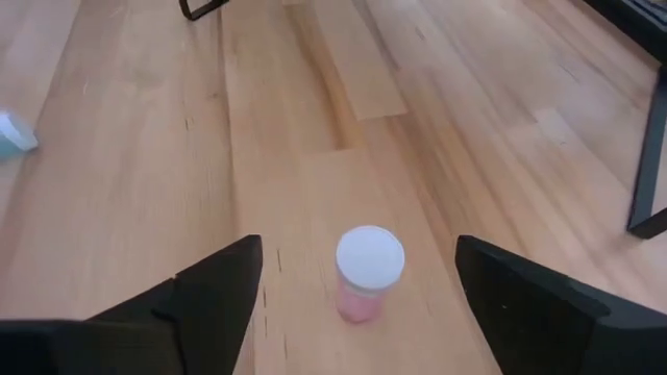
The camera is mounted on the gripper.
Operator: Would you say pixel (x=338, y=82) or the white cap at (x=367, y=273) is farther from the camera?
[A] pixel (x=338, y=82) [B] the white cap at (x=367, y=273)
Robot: [A] pixel (x=338, y=82)
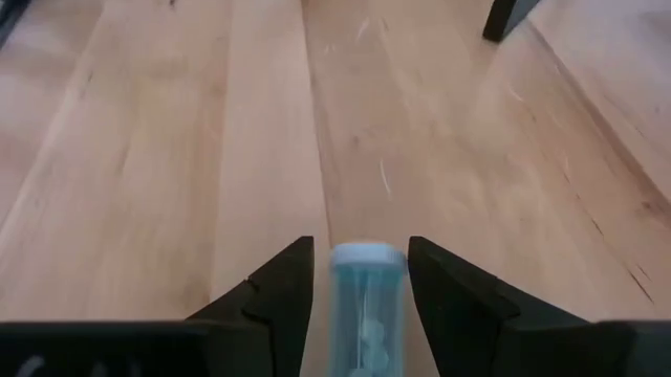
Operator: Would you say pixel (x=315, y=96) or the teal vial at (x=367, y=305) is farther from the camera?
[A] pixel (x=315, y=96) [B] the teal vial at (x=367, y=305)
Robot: [A] pixel (x=315, y=96)
